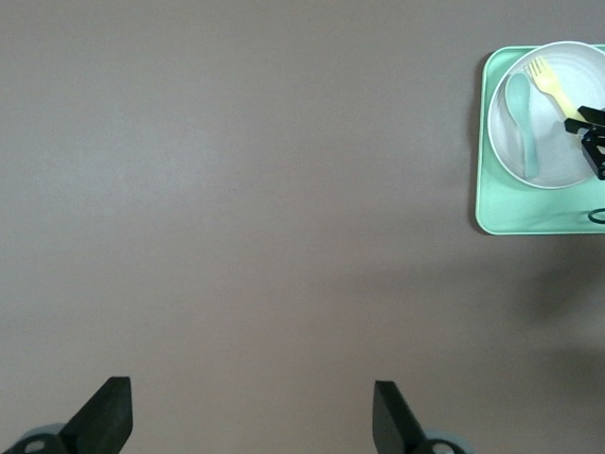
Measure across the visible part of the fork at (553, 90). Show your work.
True size ~ 10.3 cm
Opposite edges: (532, 59), (572, 118)
Size in the image = sqrt((572 - 532)**2 + (118 - 59)**2) = 71 px
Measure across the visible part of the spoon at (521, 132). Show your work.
True size ~ 15.0 cm
Opposite edges: (516, 73), (526, 178)
Size in the image = sqrt((526 - 516)**2 + (178 - 73)**2) = 105 px
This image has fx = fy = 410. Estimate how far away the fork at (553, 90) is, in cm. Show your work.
Depth = focal length * true size / size in the image = 410 * 10.3 / 71 = 59.5 cm
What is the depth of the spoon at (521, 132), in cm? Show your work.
Depth = focal length * true size / size in the image = 410 * 15.0 / 105 = 58.6 cm
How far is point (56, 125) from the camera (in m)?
0.60
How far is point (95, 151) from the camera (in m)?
0.60
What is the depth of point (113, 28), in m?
0.58
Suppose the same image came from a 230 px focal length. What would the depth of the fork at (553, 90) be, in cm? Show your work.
Depth = focal length * true size / size in the image = 230 * 10.3 / 71 = 33.4 cm
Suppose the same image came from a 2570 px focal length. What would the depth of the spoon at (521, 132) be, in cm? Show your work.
Depth = focal length * true size / size in the image = 2570 * 15.0 / 105 = 367.1 cm
